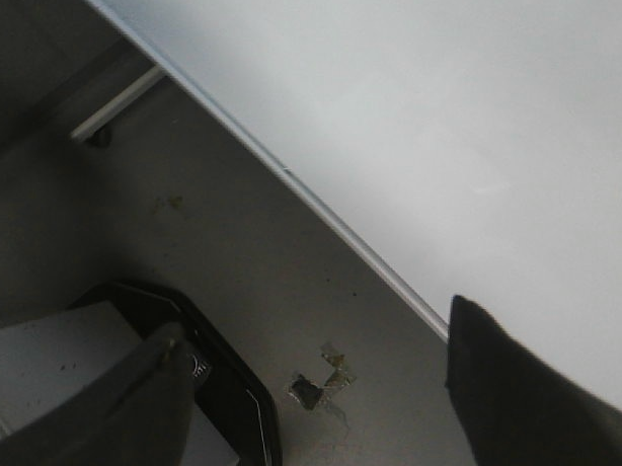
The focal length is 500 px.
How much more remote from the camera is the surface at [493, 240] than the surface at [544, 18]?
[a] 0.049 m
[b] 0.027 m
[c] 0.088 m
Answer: [c] 0.088 m
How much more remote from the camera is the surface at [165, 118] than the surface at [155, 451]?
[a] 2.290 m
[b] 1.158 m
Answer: [b] 1.158 m
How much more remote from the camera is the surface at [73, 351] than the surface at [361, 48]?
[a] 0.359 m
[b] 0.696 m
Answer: [a] 0.359 m
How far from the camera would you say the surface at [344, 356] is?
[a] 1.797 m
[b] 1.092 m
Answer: [b] 1.092 m
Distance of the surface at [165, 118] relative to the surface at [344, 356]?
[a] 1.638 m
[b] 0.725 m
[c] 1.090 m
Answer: [b] 0.725 m
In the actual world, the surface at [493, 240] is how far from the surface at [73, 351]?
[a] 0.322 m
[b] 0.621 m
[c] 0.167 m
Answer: [b] 0.621 m
